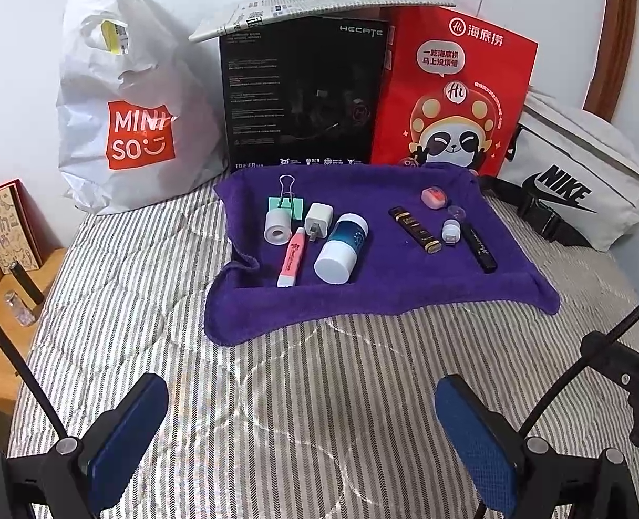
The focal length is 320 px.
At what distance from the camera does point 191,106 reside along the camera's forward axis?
324 mm

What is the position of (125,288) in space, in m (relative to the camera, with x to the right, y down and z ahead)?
(-0.212, 0.028, 0.307)

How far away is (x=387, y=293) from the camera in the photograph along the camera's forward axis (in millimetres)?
283

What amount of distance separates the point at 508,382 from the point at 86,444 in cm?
32.5

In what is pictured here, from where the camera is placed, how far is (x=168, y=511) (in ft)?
0.535

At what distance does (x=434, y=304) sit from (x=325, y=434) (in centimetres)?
17.2

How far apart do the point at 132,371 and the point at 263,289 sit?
144 millimetres

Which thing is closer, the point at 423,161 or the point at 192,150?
the point at 192,150

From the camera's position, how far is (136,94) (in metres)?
0.259

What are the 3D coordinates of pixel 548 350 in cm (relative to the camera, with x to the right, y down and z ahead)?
(25.8, 9.4, 28.3)

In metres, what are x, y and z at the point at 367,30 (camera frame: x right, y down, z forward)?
(0.063, -0.288, 0.327)

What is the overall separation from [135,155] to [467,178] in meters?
0.445

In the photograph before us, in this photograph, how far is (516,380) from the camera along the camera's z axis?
0.850ft

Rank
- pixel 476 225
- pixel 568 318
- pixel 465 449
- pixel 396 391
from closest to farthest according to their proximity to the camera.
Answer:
pixel 465 449
pixel 396 391
pixel 568 318
pixel 476 225

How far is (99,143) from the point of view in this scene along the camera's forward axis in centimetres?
30.8

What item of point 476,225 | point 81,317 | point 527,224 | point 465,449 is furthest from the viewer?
point 527,224

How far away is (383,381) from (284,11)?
0.357 m

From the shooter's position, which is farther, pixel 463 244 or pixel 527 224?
pixel 527 224

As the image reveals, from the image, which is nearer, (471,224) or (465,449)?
(465,449)

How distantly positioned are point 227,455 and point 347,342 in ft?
0.468

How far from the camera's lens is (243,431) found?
0.719ft

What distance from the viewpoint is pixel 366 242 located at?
1.204ft

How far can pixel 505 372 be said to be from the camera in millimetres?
265
